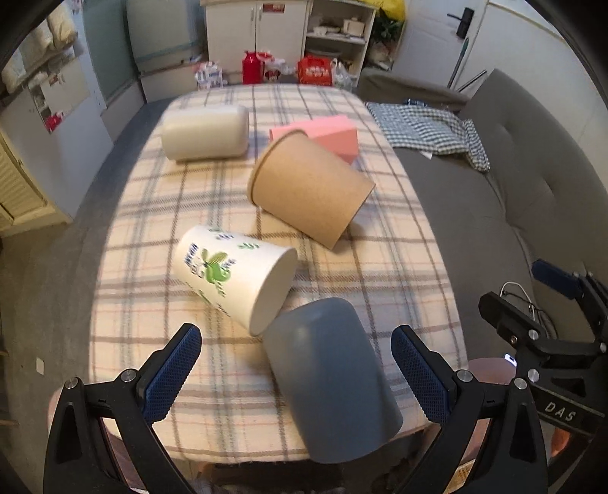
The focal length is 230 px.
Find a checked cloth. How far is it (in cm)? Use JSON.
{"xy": [228, 414], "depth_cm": 15.6}
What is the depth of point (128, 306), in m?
0.185
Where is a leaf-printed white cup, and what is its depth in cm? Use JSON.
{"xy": [243, 275], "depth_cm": 14.2}
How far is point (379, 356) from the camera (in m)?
0.187
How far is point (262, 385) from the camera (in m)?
0.171
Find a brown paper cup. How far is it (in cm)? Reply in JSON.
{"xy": [300, 182], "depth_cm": 17.6}
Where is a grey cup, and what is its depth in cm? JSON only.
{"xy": [336, 391], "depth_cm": 11.2}
